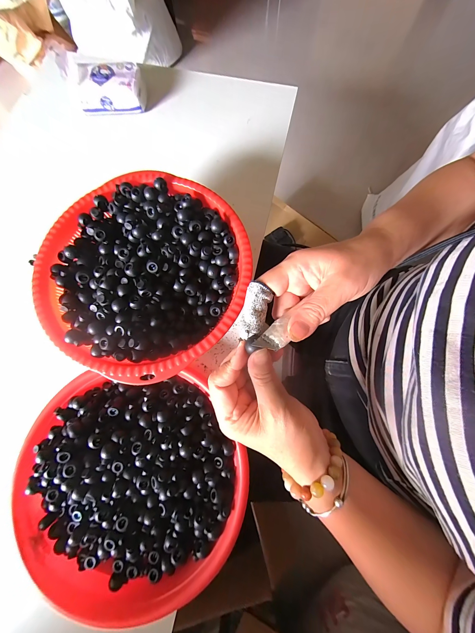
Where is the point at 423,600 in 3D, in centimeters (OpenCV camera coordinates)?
(15.0, 22.9, 18.5)

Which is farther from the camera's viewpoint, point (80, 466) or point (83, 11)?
point (83, 11)

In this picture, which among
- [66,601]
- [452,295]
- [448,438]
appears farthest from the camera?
[66,601]

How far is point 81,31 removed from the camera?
0.94 metres

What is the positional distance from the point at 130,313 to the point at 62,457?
0.538 feet

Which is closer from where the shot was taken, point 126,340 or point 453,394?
point 453,394

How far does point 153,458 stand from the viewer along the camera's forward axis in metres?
0.25

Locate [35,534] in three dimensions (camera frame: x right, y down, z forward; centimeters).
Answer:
(-21.5, 23.3, 24.4)

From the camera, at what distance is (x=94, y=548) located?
245 millimetres

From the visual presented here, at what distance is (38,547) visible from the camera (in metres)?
0.24

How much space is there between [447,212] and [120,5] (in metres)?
1.33

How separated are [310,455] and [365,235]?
182mm

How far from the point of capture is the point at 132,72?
1.277 ft

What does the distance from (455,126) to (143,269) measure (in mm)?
759

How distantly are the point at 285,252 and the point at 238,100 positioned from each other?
29.7cm

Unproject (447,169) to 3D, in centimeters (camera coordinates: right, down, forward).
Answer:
(22.9, -16.0, 25.0)

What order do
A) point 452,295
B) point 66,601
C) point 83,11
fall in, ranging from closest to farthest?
point 452,295 → point 66,601 → point 83,11

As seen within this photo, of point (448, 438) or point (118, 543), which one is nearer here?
point (448, 438)

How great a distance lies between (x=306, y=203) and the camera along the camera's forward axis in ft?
3.15

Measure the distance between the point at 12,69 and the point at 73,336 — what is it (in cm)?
173.2

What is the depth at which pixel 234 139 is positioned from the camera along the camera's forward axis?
17.39 inches

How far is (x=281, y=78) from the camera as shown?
1.30 m

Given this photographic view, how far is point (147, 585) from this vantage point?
0.24 m
